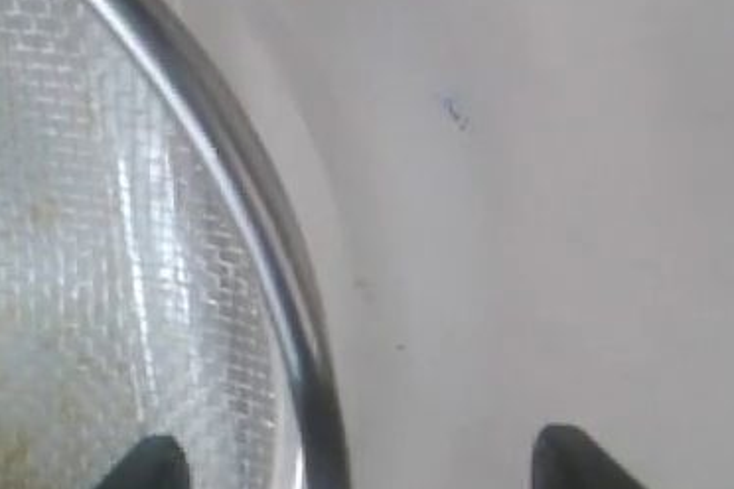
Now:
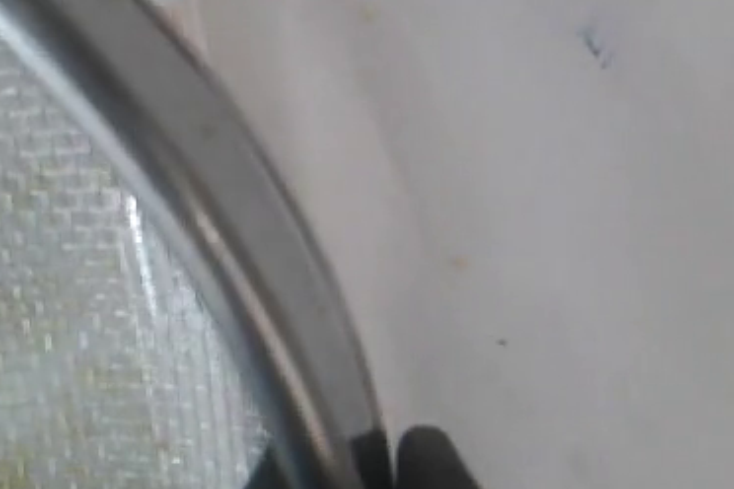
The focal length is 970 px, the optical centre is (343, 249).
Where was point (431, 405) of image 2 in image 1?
[347, 400]
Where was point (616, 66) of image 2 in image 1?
[474, 127]
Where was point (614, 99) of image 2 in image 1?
[475, 152]
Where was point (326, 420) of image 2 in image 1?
moved
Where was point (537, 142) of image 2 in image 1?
[418, 187]
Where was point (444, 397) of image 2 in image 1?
[357, 393]
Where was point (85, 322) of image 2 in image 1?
[64, 344]
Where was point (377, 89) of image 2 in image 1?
[291, 150]
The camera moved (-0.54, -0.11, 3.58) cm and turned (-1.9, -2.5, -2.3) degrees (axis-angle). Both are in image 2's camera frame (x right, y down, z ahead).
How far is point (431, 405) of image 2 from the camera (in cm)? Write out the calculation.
In image 1: (347, 400)
Lens distortion: small
Corrected for the turn = (347, 400) rotated by (1.9, 2.5, 2.3) degrees = (384, 368)
Shift in x = 384 - 431 = -47 px
Pixels from centre = 384 - 343 = 41 px
Depth = (focal length × move right - pixels from centre × move ahead) / shift = (970 × (-0.54) - 41 × 3.58) / (-47) = (-523.8 - 146.78) / (-47) = -670.58 / (-47) = 14.3 cm
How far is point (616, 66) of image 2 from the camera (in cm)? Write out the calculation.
In image 1: (474, 127)
Lens distortion: small
Corrected for the turn = (474, 127) rotated by (1.9, 2.5, 2.3) degrees = (524, 99)
Shift in x = 524 - 616 = -92 px
Pixels from centre = 524 - 343 = 181 px
Depth = (focal length × move right - pixels from centre × move ahead) / shift = (970 × (-0.54) - 181 × 3.58) / (-92) = (-523.8 - 647.98) / (-92) = -1171.78 / (-92) = 12.7 cm
